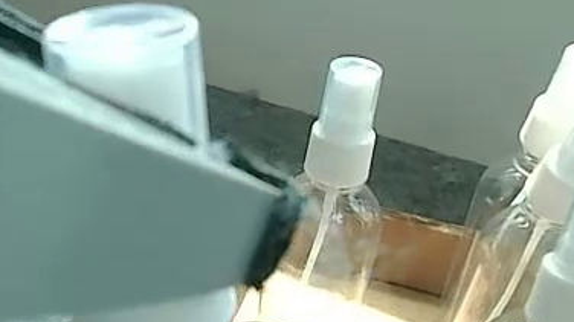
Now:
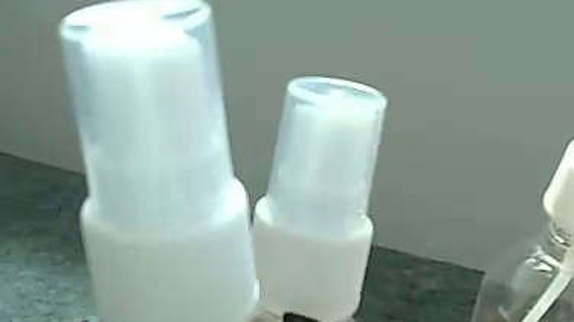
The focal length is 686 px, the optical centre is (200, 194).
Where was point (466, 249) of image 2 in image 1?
[483, 151]
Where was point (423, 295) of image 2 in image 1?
[444, 185]
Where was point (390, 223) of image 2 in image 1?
[424, 128]
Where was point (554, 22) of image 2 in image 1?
out of view
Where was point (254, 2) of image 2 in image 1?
out of view
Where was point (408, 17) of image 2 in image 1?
out of view
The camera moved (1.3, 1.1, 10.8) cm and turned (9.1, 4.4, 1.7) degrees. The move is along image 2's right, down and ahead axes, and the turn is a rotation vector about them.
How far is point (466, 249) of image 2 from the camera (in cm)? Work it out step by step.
Same point in image 1: (483, 151)
Lens distortion: small
Corrected for the turn = (483, 151) rotated by (-9.1, -4.4, -1.7) degrees = (424, 253)
Disparity in x = 424 − 466 = -42 px
Pixels from centre = 424 − 200 = 224 px
Depth = (focal length × move right − pixels from centre × move ahead) / disparity = (686 × 1.3 − 224 × 10.8) / (-42) = (891.8 − 2419.2) / (-42) = -1527.4 / (-42) = 36.4 cm
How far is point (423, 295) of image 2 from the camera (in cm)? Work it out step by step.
Same point in image 1: (444, 185)
Lens distortion: small
Corrected for the turn = (444, 185) rotated by (-9.1, -4.4, -1.7) degrees = (389, 287)
Disparity in x = 389 − 423 = -34 px
Pixels from centre = 389 − 200 = 189 px
Depth = (focal length × move right − pixels from centre × move ahead) / disparity = (686 × 1.3 − 189 × 10.8) / (-34) = (891.8 − 2041.2) / (-34) = -1149.4 / (-34) = 33.8 cm
